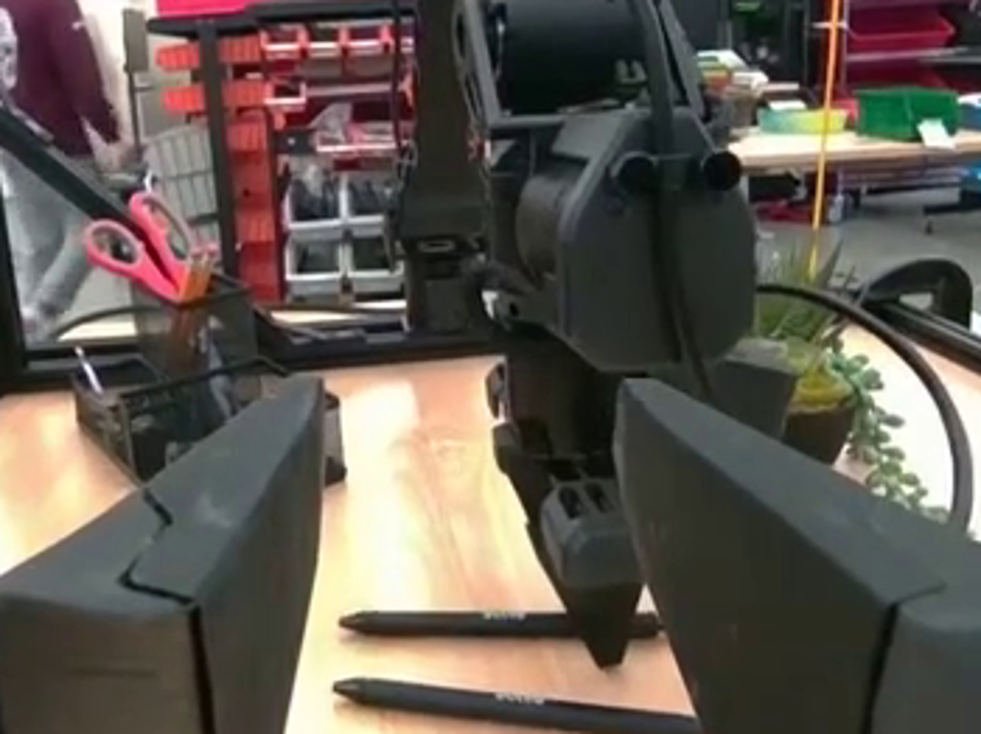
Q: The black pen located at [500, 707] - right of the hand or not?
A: yes
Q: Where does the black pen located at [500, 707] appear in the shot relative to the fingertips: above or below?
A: below
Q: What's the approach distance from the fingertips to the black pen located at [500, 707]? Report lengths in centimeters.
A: 16.5cm
